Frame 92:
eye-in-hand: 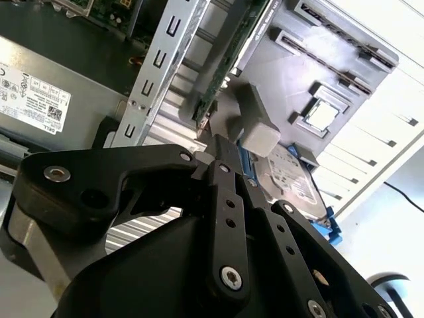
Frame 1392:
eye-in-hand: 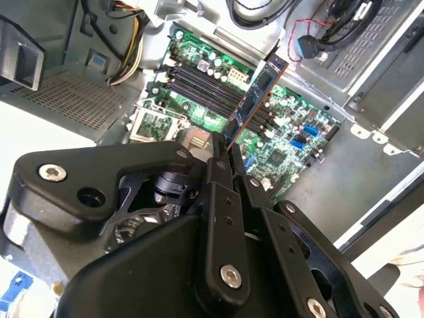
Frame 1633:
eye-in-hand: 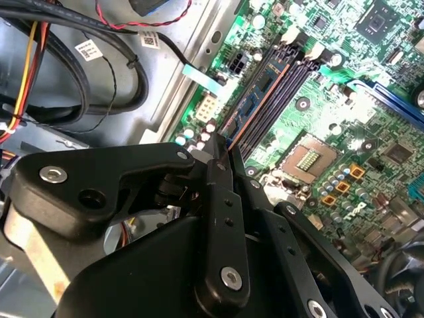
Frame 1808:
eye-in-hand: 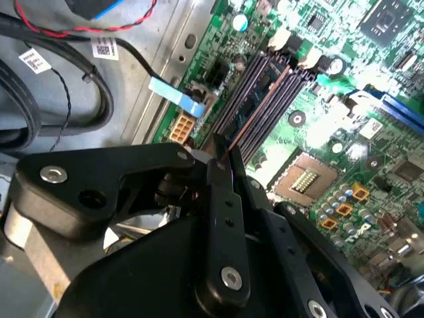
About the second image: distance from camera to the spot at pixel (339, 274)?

9.1 cm

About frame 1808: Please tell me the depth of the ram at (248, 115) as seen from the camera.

17.1 cm

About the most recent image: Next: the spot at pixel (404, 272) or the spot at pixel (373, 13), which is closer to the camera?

The spot at pixel (373, 13)

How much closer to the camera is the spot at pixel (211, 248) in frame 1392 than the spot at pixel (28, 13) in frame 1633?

8.2 cm

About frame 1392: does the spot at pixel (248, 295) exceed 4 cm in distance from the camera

Yes

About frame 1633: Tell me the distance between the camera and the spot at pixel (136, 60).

19.6 cm

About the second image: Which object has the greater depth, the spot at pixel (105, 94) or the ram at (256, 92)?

The spot at pixel (105, 94)

